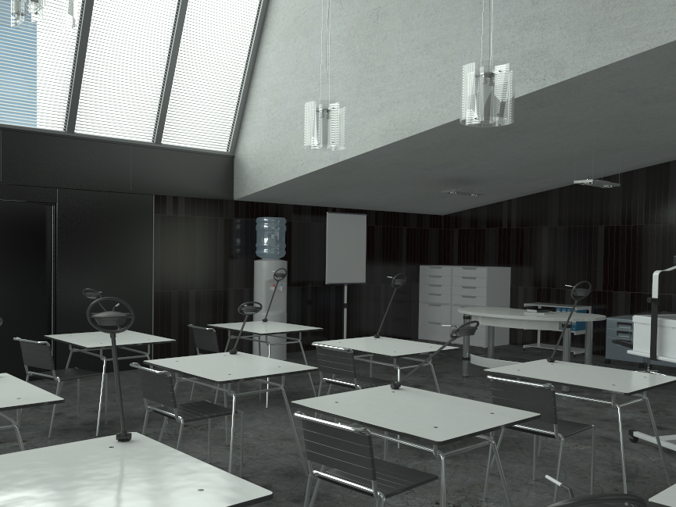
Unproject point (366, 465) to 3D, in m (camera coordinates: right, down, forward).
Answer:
(0.11, 0.82, 2.64)

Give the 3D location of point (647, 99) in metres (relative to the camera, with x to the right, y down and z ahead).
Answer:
(2.67, -1.33, 5.98)

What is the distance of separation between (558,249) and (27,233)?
22.3 ft

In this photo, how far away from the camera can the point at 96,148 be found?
294 inches

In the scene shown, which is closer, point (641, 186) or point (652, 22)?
point (652, 22)

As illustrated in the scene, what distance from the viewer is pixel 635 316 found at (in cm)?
493

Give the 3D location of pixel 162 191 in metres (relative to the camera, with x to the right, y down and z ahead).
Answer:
(-2.01, -0.71, 7.99)

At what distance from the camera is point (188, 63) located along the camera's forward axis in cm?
790

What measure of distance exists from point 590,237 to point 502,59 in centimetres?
441

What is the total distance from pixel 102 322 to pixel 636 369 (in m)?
7.48

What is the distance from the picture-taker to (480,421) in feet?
9.42

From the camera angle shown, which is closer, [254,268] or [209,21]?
[209,21]

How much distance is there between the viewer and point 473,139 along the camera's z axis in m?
6.77

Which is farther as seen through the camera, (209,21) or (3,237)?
(209,21)

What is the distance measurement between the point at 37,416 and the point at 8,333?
157cm

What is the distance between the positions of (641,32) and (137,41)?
502cm

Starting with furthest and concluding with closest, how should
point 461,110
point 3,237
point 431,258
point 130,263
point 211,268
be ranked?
point 431,258
point 211,268
point 130,263
point 3,237
point 461,110

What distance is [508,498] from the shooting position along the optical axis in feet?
9.83

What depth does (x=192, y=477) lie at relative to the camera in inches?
83.7

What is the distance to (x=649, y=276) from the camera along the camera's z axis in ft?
28.8

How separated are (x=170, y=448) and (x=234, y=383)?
4663 mm

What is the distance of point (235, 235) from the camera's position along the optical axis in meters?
8.65

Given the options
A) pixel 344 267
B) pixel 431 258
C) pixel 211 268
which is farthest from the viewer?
pixel 431 258
